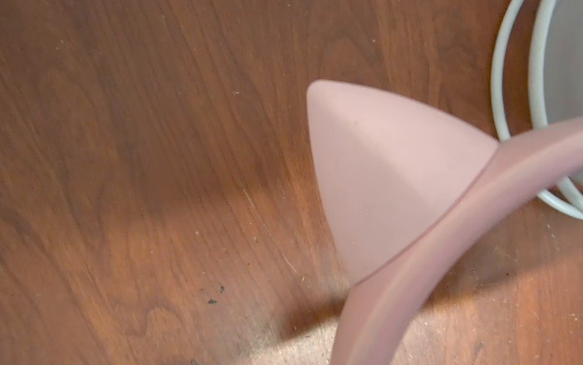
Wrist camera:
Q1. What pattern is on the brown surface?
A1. Streaky wood grain

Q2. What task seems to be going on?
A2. It isn't clear from this photo, which just shows a pink curved item with a pointed ear shape above a table.

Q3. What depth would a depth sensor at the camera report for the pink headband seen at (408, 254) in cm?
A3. 6 cm.

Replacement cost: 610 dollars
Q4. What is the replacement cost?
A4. The replacement cost is 610 dollars.

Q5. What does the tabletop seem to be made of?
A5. It seems to be made of wood, or a wood-look laminate.

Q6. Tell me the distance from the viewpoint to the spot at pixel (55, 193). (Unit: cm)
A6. 16 cm.

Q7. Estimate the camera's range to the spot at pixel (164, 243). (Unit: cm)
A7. 17 cm.

